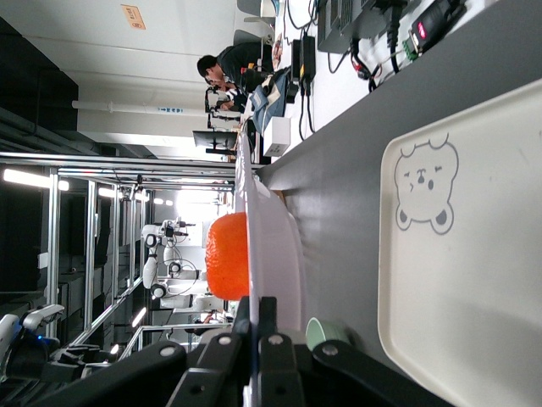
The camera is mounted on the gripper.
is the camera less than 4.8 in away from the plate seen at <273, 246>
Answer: nope
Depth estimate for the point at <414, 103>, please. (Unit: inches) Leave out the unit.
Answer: 15.2
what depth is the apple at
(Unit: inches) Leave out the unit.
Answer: apple not found
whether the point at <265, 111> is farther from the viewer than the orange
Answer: yep
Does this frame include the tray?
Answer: yep
